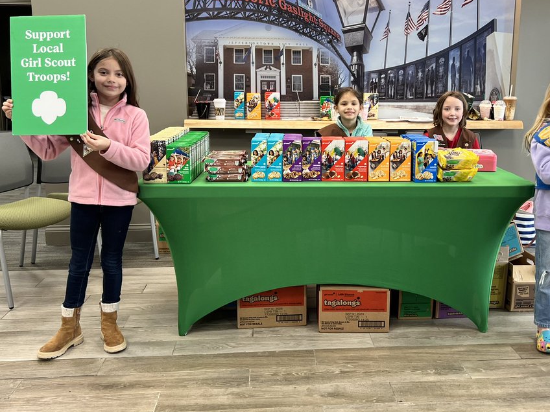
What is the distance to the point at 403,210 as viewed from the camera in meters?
2.52

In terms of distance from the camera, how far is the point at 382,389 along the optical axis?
2.26m

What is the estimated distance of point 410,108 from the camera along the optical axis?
177 inches

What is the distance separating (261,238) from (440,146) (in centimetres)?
138

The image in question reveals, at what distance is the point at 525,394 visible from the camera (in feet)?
7.19

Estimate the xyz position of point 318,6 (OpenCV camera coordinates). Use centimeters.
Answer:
(38, -175, 431)

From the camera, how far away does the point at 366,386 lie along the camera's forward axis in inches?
90.2

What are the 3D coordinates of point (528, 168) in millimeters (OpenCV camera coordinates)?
(2360, -346, 4503)

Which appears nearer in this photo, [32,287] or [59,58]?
[59,58]

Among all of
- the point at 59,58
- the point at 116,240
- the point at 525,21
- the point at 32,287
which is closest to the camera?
the point at 59,58

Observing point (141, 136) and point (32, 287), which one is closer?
point (141, 136)

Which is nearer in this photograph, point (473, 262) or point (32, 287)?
point (473, 262)

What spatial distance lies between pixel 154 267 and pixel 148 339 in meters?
1.21

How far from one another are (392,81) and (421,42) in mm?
426

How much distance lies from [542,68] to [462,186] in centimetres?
268

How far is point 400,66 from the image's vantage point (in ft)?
14.5

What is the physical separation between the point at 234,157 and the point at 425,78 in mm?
2603

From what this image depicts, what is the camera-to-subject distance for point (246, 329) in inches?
114

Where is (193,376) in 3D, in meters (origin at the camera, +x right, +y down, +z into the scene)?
(-0.38, 0.79, 2.44)

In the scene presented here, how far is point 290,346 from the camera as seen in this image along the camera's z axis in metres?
2.67

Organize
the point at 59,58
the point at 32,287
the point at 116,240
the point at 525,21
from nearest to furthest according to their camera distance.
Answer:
the point at 59,58 → the point at 116,240 → the point at 32,287 → the point at 525,21

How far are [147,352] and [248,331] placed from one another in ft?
1.77

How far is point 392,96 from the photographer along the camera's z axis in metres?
4.49
